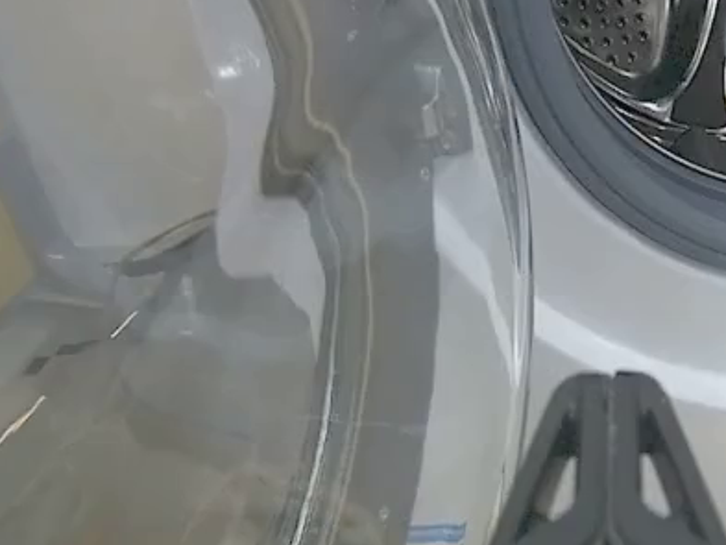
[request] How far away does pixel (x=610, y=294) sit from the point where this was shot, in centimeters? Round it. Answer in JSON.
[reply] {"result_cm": 48}
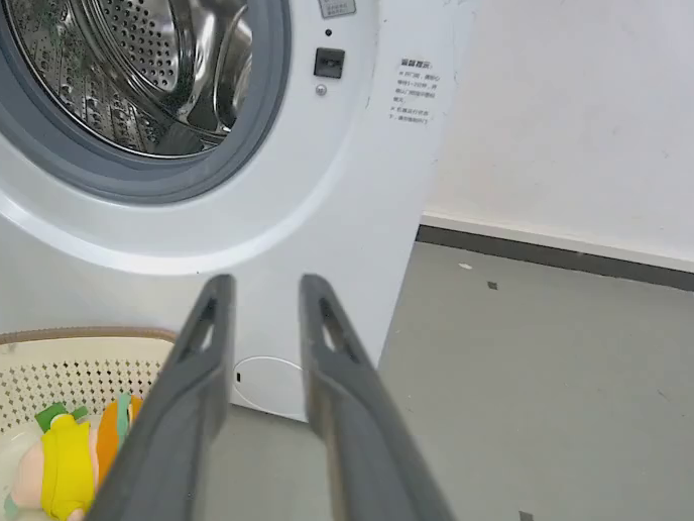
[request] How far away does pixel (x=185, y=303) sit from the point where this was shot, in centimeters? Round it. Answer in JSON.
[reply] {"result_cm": 54}
